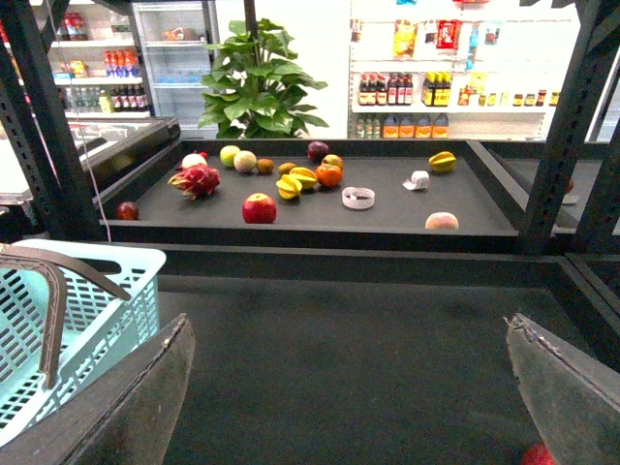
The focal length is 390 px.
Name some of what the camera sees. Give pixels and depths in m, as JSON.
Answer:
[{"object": "basket", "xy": [107, 321], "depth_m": 0.464}]

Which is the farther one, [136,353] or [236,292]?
[236,292]

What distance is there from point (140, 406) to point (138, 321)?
524 millimetres

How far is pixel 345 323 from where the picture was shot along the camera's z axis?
73.0 centimetres

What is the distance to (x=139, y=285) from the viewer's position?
1.769 ft

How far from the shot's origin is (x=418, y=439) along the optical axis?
0.534 meters

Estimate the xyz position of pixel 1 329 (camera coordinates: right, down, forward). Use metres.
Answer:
(-0.479, 0.144, 0.592)

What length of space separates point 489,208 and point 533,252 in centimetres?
31.6

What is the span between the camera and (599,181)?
2.519 ft

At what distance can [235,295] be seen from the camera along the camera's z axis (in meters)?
0.805

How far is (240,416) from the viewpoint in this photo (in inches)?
22.49

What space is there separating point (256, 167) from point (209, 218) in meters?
0.391

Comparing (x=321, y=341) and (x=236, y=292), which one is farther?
(x=236, y=292)

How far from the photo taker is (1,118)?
0.761 meters

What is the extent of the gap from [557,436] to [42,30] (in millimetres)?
1010

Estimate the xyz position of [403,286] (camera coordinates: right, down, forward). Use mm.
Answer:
(196, 104, 815)

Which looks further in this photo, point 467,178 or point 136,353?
point 467,178

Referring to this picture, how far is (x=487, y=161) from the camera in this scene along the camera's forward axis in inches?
50.61
